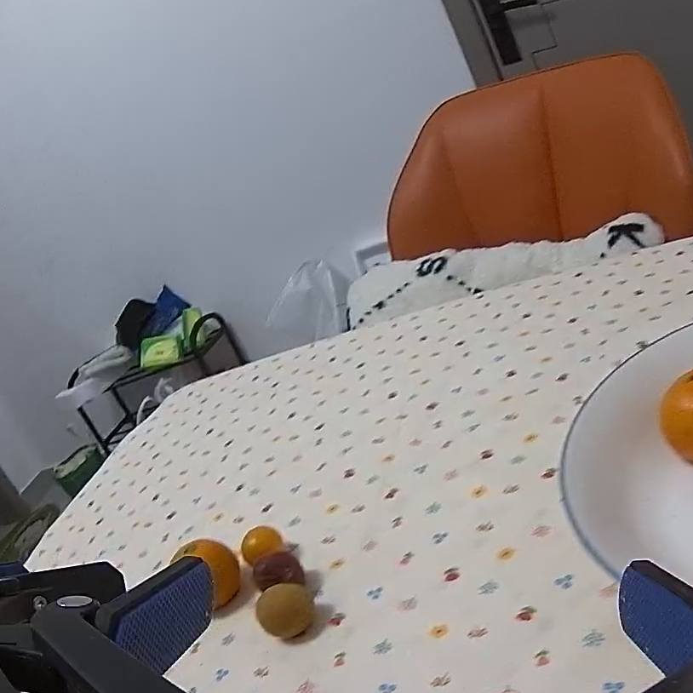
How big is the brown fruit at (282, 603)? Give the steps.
True size: about 2.5 cm
Endpoints: (274, 584), (295, 636)
Size in the image = sqrt((295 - 274)^2 + (636 - 584)^2) = 56 px
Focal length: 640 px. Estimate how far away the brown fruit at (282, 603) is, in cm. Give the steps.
Distance = focal length * true size / size in the image = 640 * 2.5 / 56 = 28.6 cm
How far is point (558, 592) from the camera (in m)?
0.244
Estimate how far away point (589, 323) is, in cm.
43.0
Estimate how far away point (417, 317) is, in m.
0.565
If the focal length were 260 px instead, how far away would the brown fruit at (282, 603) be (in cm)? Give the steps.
Distance = focal length * true size / size in the image = 260 * 2.5 / 56 = 11.6 cm
